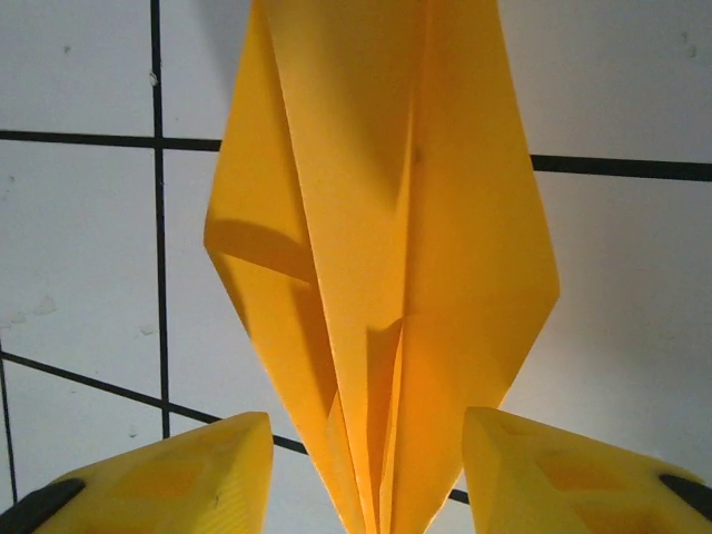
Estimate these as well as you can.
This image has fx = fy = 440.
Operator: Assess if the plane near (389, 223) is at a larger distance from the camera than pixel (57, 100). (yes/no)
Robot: no
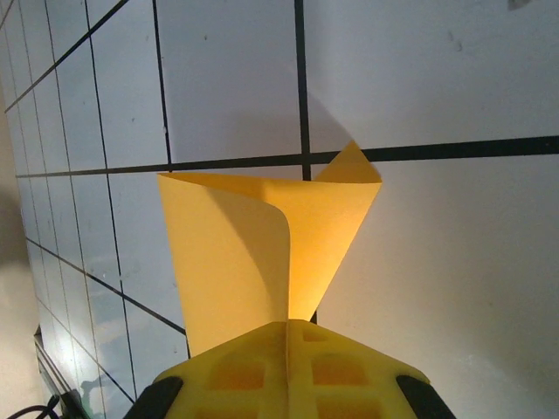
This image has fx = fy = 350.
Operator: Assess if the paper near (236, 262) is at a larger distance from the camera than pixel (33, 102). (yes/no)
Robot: no
